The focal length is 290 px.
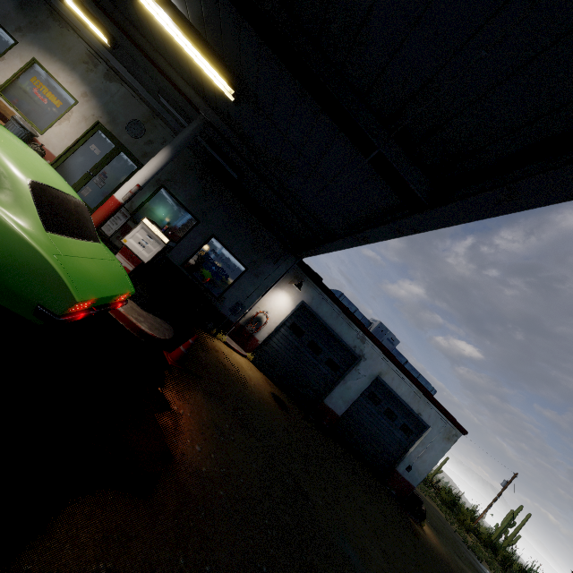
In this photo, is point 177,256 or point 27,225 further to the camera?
point 177,256

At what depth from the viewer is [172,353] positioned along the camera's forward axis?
5.90 m

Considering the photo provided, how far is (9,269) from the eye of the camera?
278cm

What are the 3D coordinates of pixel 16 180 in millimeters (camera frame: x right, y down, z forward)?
(-2832, -1113, 3006)

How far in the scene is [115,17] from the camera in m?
5.69

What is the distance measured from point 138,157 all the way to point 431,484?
150 ft

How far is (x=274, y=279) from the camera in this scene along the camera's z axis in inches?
408

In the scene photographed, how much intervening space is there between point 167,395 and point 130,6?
6.92 meters

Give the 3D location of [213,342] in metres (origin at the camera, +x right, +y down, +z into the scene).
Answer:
(-2.39, 1.84, 9.40)

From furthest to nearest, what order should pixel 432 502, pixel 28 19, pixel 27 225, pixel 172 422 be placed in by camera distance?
pixel 432 502, pixel 28 19, pixel 172 422, pixel 27 225

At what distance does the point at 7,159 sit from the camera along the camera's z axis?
3029 millimetres

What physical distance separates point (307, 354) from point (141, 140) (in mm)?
9805

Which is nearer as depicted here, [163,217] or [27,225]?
[27,225]

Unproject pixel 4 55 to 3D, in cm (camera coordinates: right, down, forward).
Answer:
(-862, -706, 874)

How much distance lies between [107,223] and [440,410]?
14.9m

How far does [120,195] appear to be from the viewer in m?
5.88

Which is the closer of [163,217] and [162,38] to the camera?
[162,38]

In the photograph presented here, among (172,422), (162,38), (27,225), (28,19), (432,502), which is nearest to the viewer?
(27,225)

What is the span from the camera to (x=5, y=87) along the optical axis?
8.81 m

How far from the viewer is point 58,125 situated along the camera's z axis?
906 centimetres

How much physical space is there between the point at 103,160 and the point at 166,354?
24.3 feet

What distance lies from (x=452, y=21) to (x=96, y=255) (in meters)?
4.43

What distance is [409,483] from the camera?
498 inches
